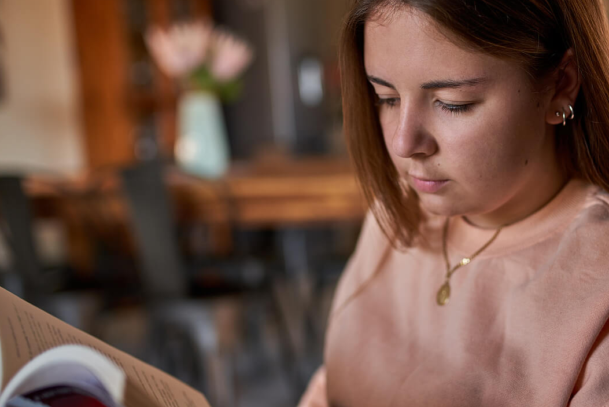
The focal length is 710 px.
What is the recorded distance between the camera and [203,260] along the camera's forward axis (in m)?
2.54

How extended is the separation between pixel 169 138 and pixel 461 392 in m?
4.32

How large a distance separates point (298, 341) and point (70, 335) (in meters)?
2.40

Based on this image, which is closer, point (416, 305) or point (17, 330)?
point (17, 330)

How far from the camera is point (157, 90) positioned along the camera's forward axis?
472 centimetres

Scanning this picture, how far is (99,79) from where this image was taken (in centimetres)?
437

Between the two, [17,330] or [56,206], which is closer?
[17,330]

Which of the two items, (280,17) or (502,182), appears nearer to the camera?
(502,182)

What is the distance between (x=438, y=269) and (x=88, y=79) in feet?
12.9

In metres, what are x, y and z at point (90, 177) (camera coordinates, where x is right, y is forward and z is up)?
(-0.75, 2.58, 0.09)

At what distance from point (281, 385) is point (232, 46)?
1426 millimetres

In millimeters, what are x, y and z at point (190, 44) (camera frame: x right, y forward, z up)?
(-436, 2768, 611)

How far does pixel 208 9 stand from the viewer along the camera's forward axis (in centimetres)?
531

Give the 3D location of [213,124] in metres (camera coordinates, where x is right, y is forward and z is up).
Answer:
(-0.36, 2.84, 0.31)

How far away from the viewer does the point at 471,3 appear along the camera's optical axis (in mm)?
622

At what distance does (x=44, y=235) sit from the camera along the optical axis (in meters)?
4.07

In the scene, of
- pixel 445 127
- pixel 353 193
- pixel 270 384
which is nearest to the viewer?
pixel 445 127

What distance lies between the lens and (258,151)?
183 inches

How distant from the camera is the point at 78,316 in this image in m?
2.54

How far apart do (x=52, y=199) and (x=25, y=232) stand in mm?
287

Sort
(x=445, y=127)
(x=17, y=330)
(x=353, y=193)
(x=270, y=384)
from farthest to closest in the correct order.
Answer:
(x=270, y=384) > (x=353, y=193) > (x=445, y=127) > (x=17, y=330)

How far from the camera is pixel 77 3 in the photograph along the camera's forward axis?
4365 millimetres

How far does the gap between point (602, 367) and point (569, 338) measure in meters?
0.04
